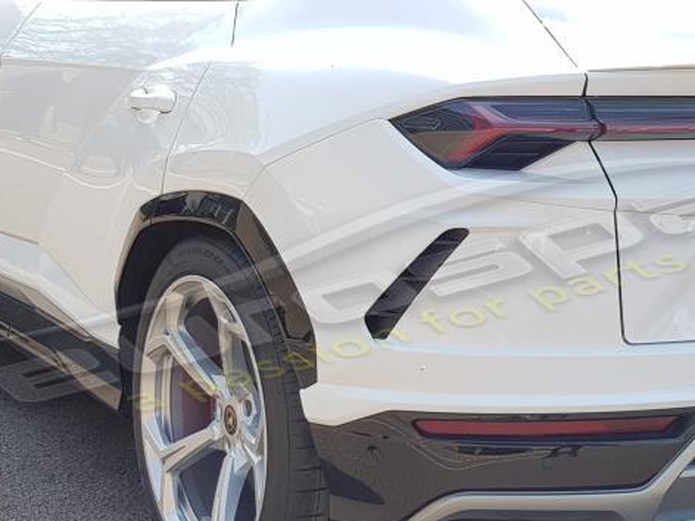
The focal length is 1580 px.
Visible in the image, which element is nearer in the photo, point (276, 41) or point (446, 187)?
point (446, 187)

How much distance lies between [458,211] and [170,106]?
39.9 inches

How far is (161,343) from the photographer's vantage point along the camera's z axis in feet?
12.1

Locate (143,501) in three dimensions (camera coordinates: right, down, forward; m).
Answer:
(-0.54, 0.64, 4.28)

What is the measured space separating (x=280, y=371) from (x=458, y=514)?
49 centimetres

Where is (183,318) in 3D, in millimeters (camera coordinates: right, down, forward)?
(-366, 131, 3608)

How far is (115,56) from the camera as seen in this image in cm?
387

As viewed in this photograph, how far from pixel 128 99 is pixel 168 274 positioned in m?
0.45

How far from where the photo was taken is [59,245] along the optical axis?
4.15 m

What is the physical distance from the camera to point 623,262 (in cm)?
276

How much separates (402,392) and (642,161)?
0.60 metres

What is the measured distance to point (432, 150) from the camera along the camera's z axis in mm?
2814

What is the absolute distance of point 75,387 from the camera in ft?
16.8

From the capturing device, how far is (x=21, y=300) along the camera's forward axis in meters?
4.42

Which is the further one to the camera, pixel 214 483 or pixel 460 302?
pixel 214 483

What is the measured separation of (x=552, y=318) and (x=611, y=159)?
299 mm

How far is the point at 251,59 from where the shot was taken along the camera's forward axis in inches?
132

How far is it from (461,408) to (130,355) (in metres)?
1.24

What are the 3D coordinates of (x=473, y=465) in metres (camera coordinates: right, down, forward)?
(0.23, 0.37, 2.83)

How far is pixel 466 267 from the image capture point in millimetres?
2788

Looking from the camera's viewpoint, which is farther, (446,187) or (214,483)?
(214,483)
